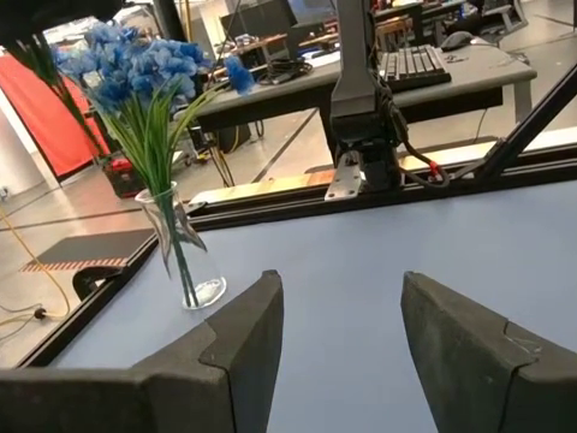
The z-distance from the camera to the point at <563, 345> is 27.2 cm.
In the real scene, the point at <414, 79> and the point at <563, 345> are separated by 71.5 cm, point to point.
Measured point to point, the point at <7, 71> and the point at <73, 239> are 271.5 cm apart.
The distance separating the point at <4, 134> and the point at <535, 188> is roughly 592.5 cm.
